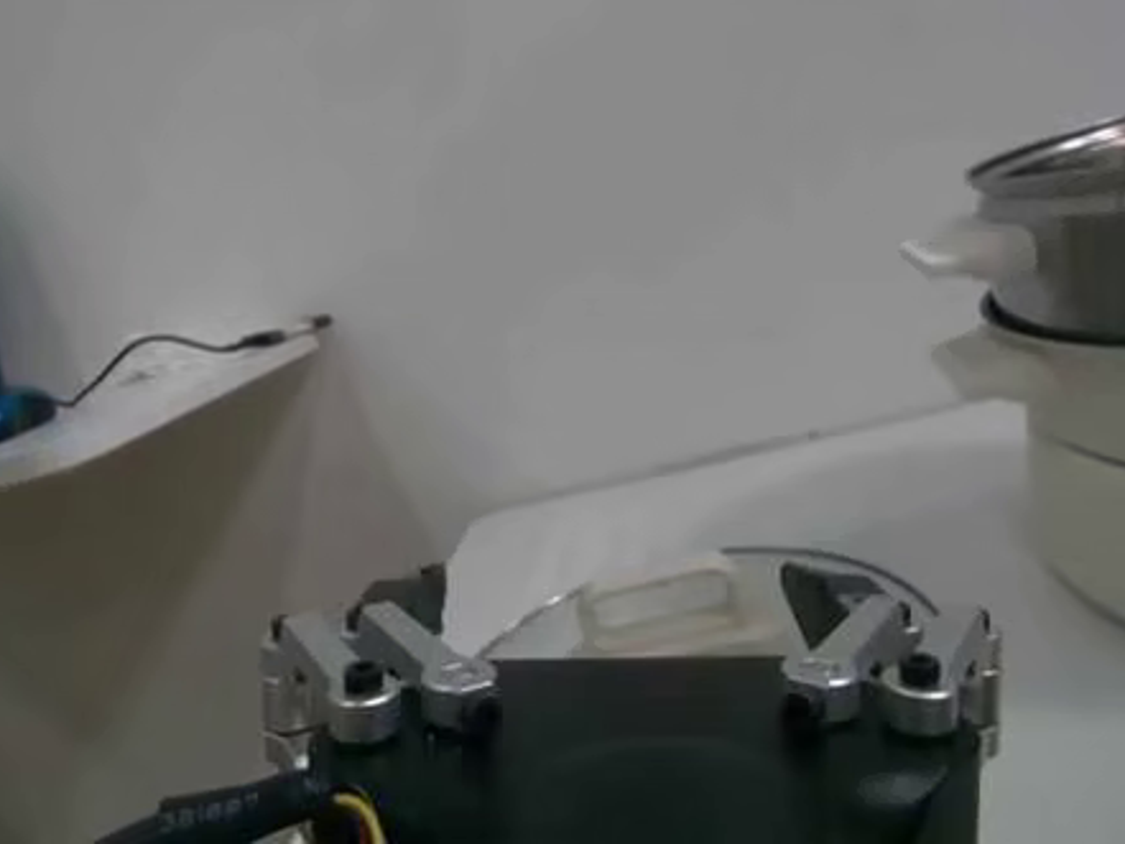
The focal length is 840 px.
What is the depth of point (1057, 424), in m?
0.384
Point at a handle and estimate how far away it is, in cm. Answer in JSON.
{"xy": [980, 248], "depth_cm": 37.6}
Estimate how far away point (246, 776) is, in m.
0.920
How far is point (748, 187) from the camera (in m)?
0.704
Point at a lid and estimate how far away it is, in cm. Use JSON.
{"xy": [748, 620], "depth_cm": 44.8}
